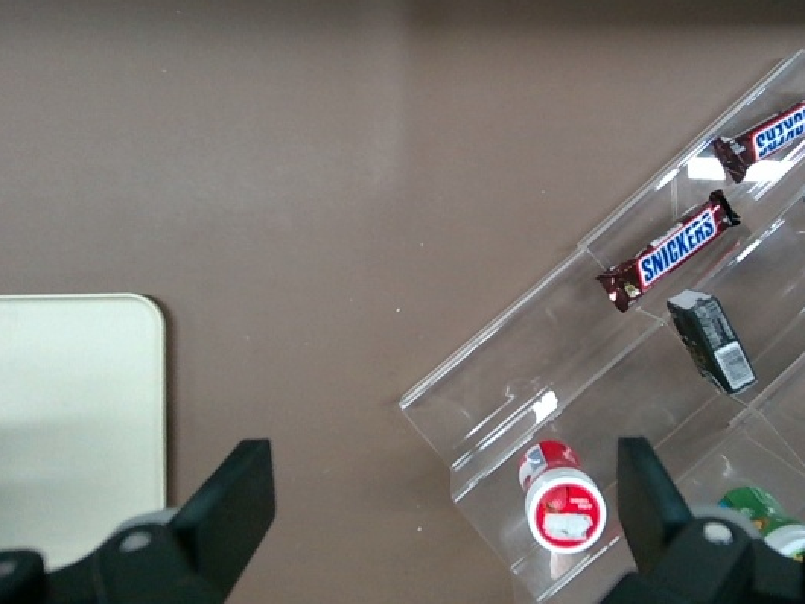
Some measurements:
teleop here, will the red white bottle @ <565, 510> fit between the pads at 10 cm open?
yep
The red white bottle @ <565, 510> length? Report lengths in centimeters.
7.9 cm
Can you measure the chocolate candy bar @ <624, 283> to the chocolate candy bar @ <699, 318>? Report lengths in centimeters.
9.2 cm
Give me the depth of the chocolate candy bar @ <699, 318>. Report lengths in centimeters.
43.7 cm
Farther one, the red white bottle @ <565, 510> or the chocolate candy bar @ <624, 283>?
the chocolate candy bar
